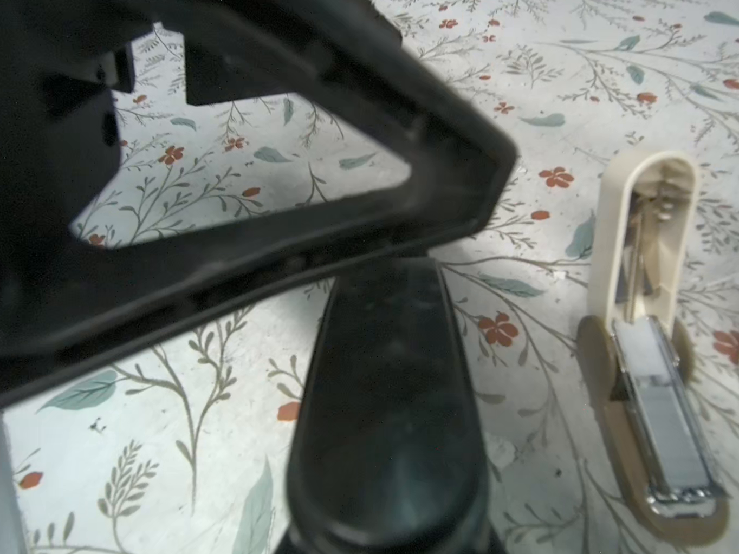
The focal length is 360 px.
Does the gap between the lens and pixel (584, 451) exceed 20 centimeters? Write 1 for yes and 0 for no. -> 0
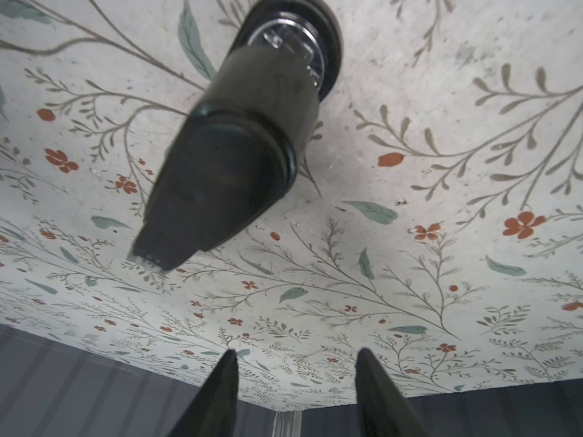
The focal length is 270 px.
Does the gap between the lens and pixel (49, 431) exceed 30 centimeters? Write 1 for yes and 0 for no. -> 1
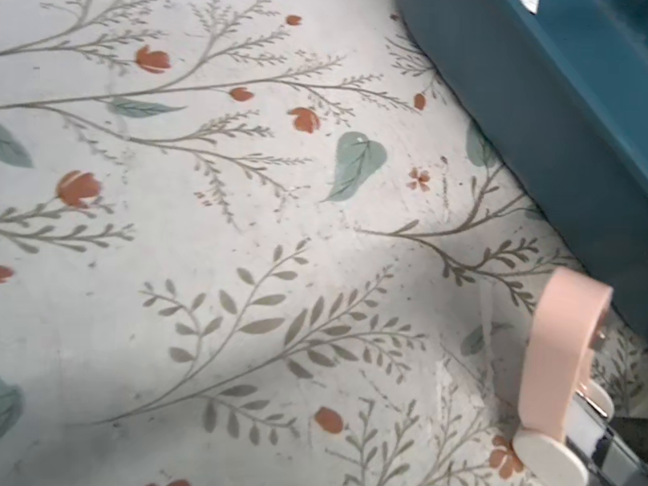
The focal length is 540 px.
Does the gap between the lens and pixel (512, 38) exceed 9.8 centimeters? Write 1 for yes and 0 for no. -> 1
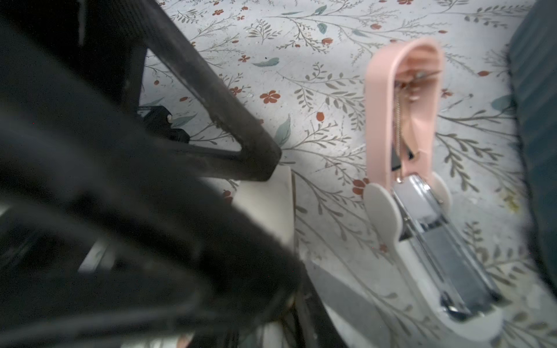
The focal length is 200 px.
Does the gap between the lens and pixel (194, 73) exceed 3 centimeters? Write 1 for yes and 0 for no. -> 1
